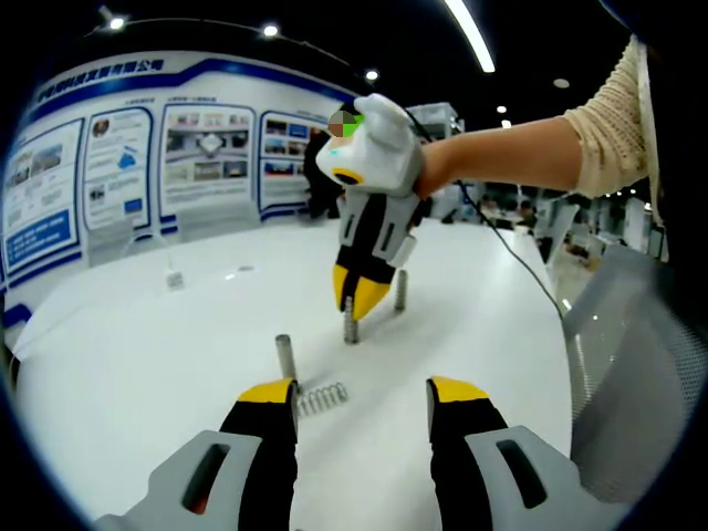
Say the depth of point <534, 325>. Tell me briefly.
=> Close to 10.7 in.
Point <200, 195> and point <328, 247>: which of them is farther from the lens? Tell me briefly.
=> Point <200, 195>, by depth.
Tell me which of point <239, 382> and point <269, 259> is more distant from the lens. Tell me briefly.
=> Point <269, 259> is deeper.
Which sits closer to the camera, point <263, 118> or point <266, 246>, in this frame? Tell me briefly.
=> The nearer one is point <266, 246>.
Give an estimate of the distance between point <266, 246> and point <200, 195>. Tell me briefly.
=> Close to 61.4 in.
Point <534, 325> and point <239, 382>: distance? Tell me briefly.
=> Approximately 15.2 in.
